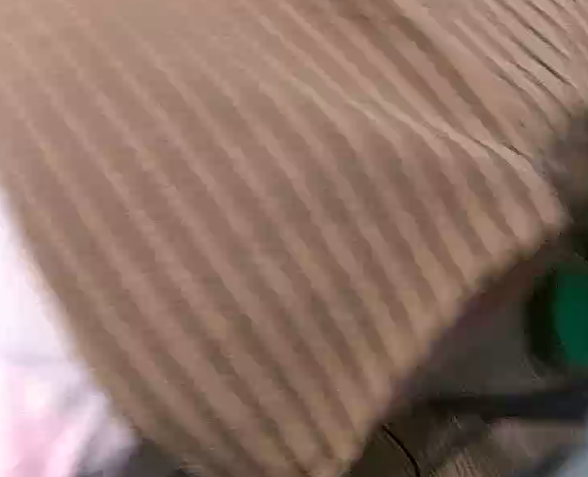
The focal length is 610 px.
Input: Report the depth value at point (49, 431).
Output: approx. 0.156 metres
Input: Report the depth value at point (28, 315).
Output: approx. 0.171 metres
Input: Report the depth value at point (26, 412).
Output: approx. 0.158 metres
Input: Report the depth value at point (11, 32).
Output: approx. 0.199 metres
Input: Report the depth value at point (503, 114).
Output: approx. 0.206 metres
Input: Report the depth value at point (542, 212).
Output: approx. 0.193 metres
